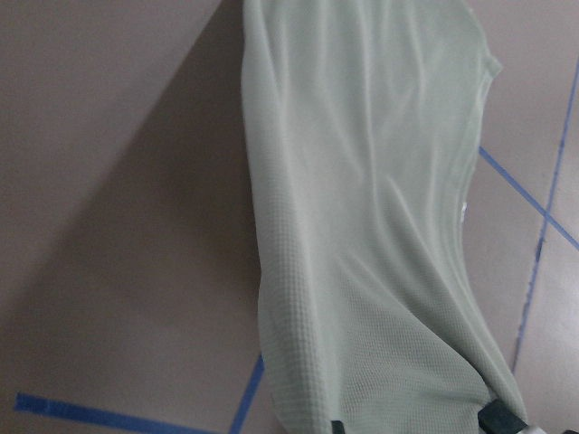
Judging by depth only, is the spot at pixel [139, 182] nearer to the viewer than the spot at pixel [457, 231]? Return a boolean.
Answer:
True
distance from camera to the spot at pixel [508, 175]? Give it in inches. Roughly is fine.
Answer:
23 in.
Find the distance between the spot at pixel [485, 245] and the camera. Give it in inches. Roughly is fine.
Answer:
21 in.
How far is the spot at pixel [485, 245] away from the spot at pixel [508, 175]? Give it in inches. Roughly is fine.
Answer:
5 in.
